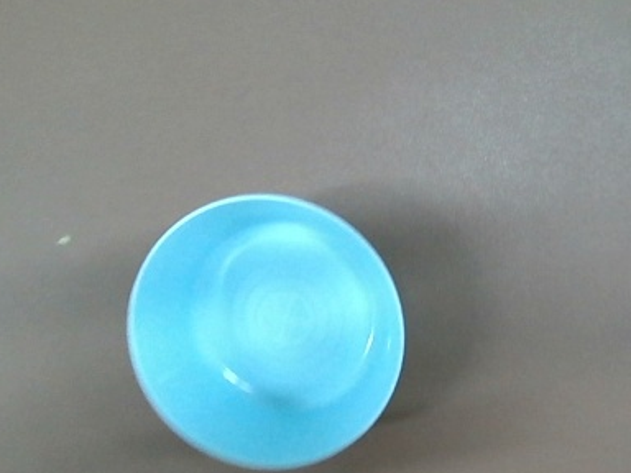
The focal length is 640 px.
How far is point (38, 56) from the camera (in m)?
0.297
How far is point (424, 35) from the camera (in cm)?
28.8
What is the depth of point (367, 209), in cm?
30.5
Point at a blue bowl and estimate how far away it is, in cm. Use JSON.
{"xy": [268, 327], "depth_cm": 31.7}
